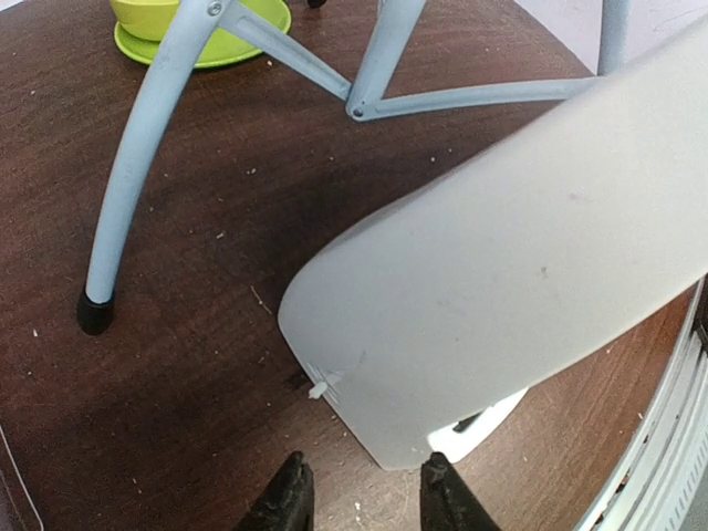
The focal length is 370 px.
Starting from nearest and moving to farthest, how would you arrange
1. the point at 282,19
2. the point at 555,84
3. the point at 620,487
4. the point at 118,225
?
1. the point at 118,225
2. the point at 555,84
3. the point at 620,487
4. the point at 282,19

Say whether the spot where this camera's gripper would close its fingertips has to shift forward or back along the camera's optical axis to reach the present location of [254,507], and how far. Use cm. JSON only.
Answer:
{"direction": "back", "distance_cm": 2.8}

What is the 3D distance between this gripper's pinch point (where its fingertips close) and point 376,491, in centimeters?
9.5

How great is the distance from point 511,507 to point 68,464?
0.245 meters

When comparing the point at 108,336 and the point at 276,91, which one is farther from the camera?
the point at 276,91

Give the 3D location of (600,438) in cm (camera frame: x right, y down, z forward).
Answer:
(17.3, 11.8, 21.8)

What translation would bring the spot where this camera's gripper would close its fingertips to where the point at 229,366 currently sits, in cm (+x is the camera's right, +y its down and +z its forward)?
(-6.7, -0.9, 7.9)

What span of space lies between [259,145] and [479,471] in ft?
0.791

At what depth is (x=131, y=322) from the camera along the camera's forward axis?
0.164 metres

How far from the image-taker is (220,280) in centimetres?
18.7

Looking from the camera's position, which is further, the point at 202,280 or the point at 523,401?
the point at 523,401

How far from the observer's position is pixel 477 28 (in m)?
0.388

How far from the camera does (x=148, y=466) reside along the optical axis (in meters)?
0.142

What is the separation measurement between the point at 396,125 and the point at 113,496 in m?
0.298

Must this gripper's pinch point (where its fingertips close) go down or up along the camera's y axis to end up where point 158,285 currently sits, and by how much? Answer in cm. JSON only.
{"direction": "up", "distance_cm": 4.8}

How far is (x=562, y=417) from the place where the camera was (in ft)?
0.706

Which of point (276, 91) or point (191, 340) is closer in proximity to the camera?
point (191, 340)

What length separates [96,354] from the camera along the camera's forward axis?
153mm

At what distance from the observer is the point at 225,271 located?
0.190m

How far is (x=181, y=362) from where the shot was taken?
6.54 inches

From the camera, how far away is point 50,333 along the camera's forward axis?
0.147 m

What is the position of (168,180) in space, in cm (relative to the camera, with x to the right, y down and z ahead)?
(-11.7, -5.8, 19.9)

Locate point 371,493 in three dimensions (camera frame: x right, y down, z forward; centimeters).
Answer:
(0.4, 11.0, 16.8)

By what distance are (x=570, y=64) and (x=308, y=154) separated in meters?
0.477

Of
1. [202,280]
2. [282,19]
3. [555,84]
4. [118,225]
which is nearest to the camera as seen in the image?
[118,225]

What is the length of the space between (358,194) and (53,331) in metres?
0.198

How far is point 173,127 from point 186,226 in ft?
0.258
